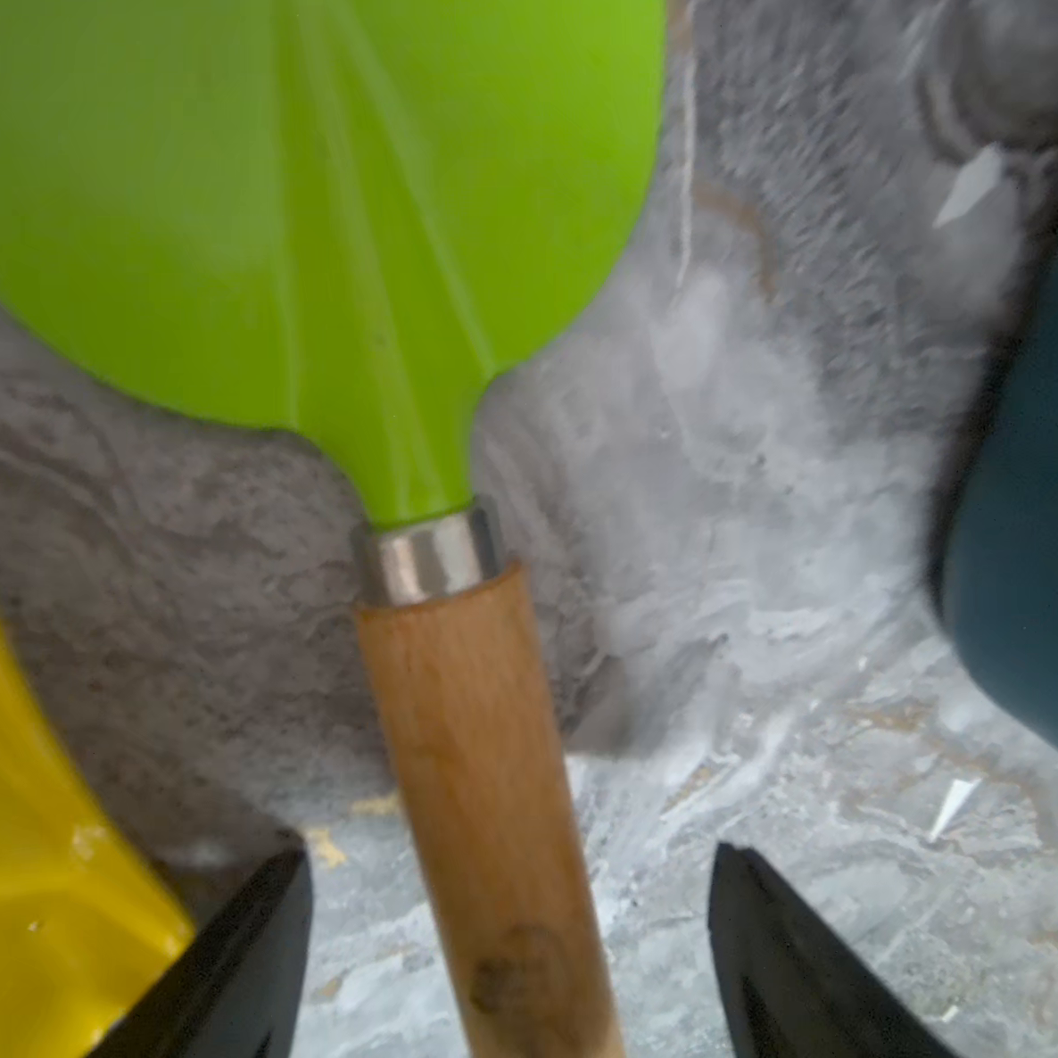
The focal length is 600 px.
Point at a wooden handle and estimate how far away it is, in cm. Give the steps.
Position in the image: (546, 1019)
Opposite edges: (415, 842), (572, 809)
Apparent size = √((572 - 415)² + (842 - 809)²) = 160 px
True size ≈ 1.9 cm
Distance = focal length × true size / apparent size = 600 × 1.9 / 160 = 7.1 cm
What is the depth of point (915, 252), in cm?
9.1
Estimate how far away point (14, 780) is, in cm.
7.3
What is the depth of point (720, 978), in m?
0.091
